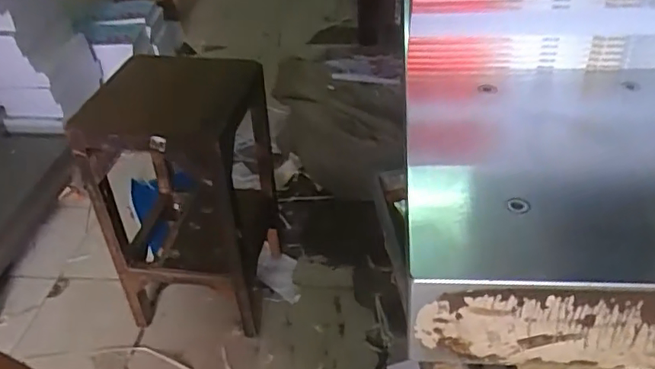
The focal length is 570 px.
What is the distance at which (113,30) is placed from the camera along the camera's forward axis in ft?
6.568

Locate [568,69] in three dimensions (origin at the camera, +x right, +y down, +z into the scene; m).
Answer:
(0.238, -0.113, 0.561)

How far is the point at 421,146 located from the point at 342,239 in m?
0.926

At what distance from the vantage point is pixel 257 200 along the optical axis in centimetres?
139.2

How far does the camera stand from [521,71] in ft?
1.869

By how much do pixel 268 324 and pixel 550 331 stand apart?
3.344 ft

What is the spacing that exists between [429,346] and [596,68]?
13.06 inches

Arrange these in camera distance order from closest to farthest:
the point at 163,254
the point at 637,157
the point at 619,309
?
the point at 619,309
the point at 637,157
the point at 163,254

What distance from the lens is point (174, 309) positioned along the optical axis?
1387mm

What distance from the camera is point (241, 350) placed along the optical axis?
1.301m

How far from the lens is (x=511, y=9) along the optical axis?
528mm

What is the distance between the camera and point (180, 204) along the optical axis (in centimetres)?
140.0

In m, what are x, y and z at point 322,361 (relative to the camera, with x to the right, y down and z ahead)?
(-0.011, 0.396, 1.268)

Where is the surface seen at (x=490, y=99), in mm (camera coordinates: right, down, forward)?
(158, -82, 551)

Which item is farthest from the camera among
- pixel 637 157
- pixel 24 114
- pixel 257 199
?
pixel 24 114

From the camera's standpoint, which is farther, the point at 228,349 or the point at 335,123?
the point at 335,123

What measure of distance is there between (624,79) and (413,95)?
20.2 centimetres

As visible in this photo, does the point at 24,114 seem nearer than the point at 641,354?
No

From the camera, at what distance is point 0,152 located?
1.671 meters

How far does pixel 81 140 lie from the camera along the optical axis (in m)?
1.021

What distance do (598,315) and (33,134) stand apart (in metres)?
1.868

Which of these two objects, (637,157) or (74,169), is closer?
(637,157)

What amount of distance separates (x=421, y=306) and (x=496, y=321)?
5.3 centimetres
